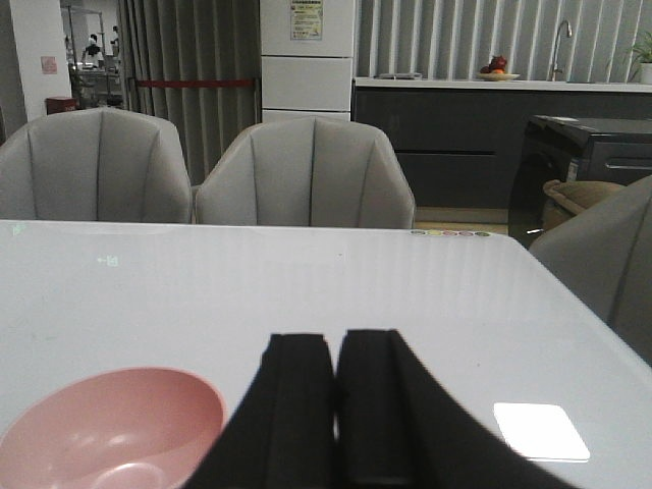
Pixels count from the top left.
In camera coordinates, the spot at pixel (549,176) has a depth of 1.847 m.
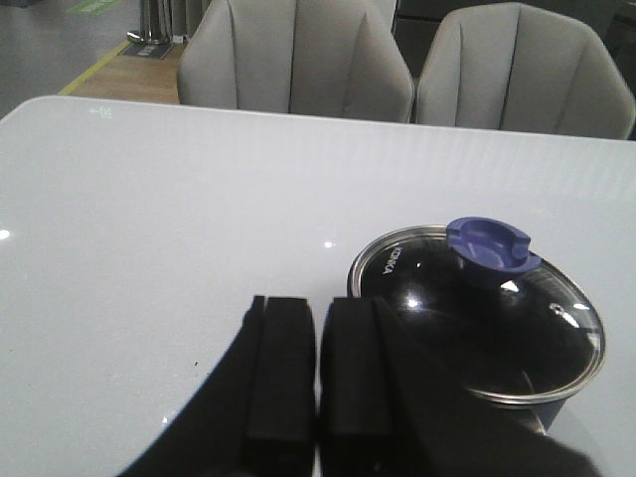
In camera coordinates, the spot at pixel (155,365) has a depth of 0.384 m.
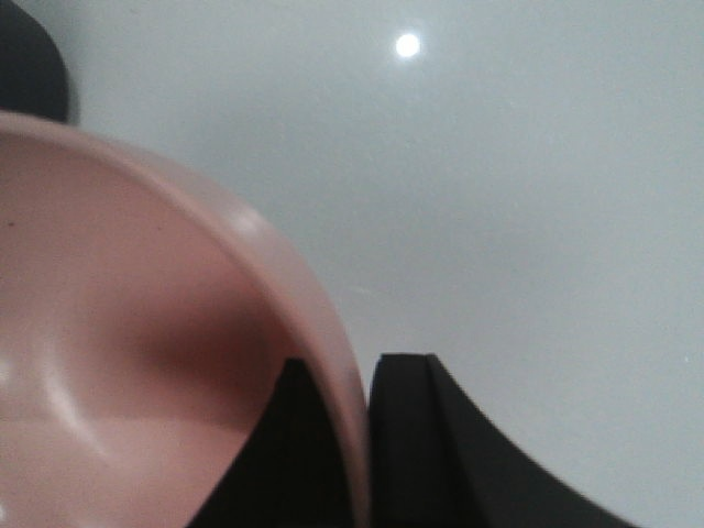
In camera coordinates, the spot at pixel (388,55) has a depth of 0.302 m.
